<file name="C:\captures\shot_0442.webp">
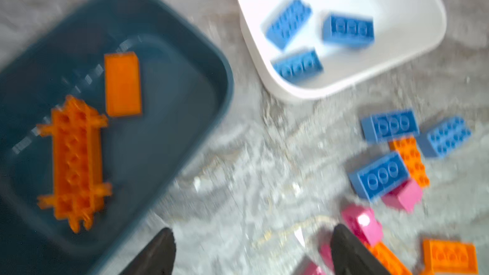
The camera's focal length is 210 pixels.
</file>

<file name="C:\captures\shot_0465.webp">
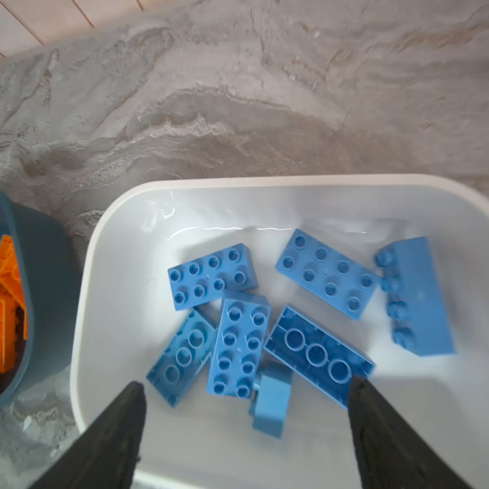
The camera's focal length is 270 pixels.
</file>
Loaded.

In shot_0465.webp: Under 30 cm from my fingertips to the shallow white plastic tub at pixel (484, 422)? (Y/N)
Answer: Y
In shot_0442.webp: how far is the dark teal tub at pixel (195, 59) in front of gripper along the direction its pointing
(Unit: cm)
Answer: 18.9 cm
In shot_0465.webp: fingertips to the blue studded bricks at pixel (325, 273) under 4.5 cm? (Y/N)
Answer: N
